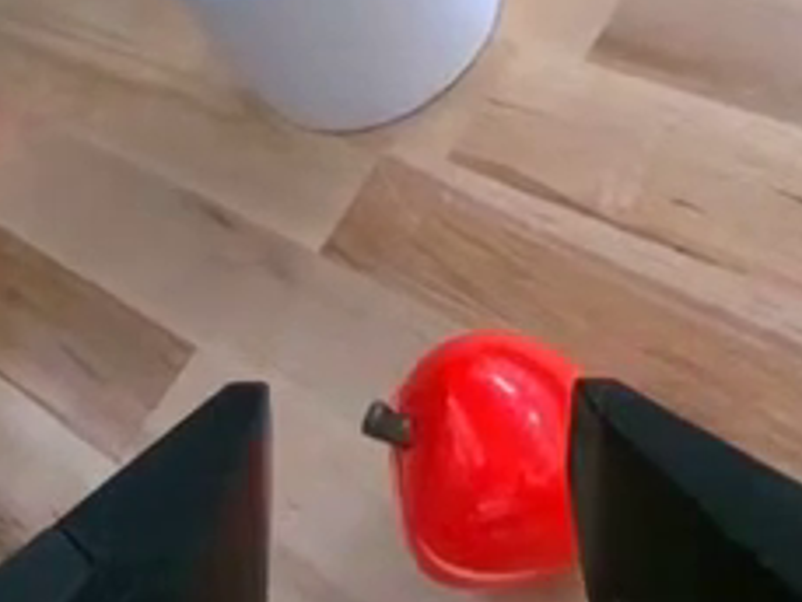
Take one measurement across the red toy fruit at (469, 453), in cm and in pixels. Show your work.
Physical size ≈ 5.6 cm
Opposite edges: (467, 586), (472, 334)
Size in the image = √((472 − 467)² + (586 − 334)²) = 252 px
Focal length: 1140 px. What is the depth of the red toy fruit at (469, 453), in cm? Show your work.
Depth = focal length × physical size / size in the image = 1140 × 5.6 / 252 = 25.3 cm
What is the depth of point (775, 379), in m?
0.279
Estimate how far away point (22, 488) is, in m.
0.364
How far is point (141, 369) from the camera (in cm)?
36.7
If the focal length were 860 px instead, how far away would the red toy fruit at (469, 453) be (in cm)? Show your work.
Depth = focal length × physical size / size in the image = 860 × 5.6 / 252 = 19.1 cm
